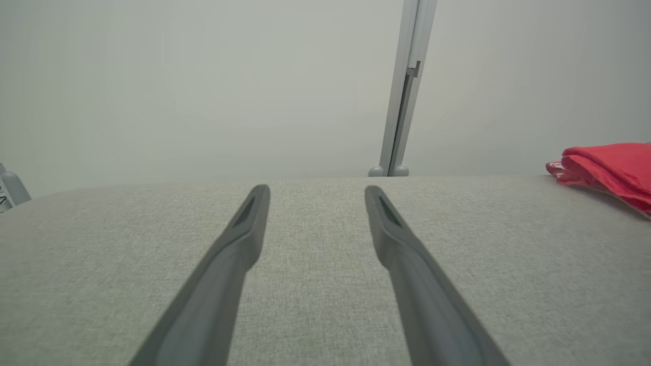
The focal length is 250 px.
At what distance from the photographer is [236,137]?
61.3 centimetres

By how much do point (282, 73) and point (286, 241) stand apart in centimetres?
43.0

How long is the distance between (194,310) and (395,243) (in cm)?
5.7

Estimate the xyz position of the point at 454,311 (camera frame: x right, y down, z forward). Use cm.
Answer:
(3.1, 3.2, 5.8)

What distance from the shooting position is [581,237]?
24.3cm

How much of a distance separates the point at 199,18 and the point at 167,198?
39.1cm

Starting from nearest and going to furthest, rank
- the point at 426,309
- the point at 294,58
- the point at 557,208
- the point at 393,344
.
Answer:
the point at 426,309, the point at 393,344, the point at 557,208, the point at 294,58

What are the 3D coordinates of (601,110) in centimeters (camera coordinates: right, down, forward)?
(76.4, -18.1, 64.6)

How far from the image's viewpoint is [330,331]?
0.161 metres

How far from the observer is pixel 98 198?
1.049ft

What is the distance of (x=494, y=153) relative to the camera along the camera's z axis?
2.267ft

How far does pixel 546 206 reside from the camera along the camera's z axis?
299mm

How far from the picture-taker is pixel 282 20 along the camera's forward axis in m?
0.500

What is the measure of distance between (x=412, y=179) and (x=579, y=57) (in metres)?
0.612

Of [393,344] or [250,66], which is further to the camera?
[250,66]

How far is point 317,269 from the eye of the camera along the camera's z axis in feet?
0.677

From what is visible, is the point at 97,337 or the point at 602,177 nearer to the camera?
the point at 97,337

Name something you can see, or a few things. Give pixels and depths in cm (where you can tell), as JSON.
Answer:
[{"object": "garment", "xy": [610, 167]}, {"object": "grey upright post", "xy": [405, 86], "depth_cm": 60.2}]
